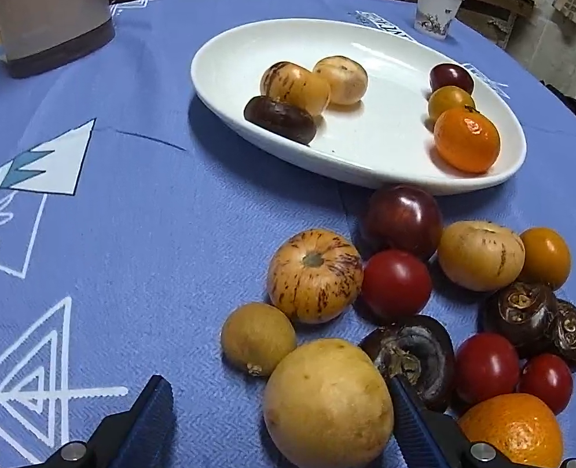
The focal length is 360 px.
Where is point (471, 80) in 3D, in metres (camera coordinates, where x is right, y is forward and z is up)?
(0.160, 0.265, 0.141)

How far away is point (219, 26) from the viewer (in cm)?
39.7

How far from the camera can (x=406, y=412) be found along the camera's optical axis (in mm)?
91

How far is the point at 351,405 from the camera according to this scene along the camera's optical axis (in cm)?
9.1

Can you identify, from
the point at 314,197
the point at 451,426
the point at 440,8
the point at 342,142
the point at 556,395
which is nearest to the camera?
the point at 451,426

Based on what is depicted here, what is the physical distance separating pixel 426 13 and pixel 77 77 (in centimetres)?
48.4

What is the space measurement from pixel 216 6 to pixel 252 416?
0.55 m

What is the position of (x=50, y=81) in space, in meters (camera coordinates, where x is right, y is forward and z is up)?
(-0.260, 0.307, 0.182)

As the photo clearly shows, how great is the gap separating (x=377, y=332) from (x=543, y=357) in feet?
0.28

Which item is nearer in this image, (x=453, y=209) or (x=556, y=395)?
(x=556, y=395)

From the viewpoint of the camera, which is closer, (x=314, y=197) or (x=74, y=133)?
(x=314, y=197)

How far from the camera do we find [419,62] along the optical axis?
1.042 feet

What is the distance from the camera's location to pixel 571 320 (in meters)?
0.14

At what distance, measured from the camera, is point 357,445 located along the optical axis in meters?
0.09

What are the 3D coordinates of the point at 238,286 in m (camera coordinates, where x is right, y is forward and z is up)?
(-0.023, 0.161, -0.024)

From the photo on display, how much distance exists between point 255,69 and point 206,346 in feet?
0.78

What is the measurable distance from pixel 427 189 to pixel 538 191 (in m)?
0.15

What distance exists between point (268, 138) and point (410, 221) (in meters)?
0.08

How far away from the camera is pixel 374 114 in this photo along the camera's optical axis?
0.26 m

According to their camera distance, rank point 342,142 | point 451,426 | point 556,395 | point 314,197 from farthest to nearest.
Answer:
point 342,142
point 314,197
point 556,395
point 451,426

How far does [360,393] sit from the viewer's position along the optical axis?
0.09 metres

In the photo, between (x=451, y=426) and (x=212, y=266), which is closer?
(x=451, y=426)

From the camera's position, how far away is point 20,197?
191 mm
